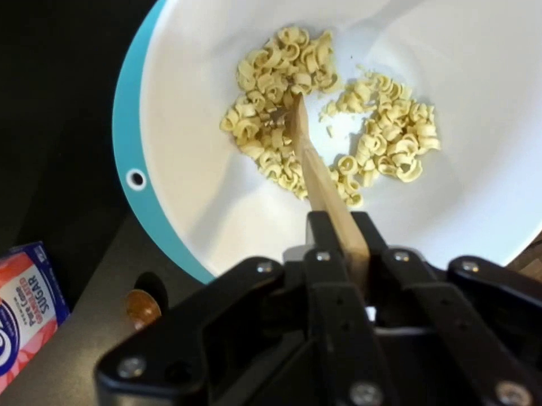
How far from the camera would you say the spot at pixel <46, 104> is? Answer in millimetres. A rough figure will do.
431
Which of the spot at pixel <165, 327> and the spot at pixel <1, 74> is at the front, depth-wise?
spot at pixel <165, 327>
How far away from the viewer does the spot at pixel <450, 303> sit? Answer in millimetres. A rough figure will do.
98
